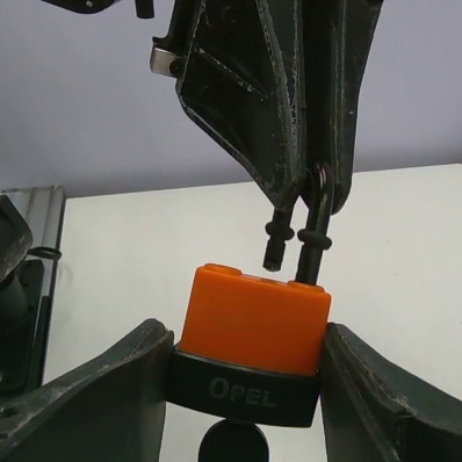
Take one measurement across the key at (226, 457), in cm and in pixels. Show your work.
Physical size ≈ 2.2 cm
Opposite edges: (199, 457), (268, 457)
Size in pixels = 268 − 199 = 69 px
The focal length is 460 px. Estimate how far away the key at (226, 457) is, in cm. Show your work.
Depth = focal length × physical size / size in pixels = 460 × 2.2 / 69 = 14.7 cm
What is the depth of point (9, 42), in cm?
59.2
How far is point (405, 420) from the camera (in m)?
0.069
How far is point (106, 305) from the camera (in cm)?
54.0
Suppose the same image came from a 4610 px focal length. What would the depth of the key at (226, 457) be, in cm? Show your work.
Depth = focal length × physical size / size in pixels = 4610 × 2.2 / 69 = 147.0 cm
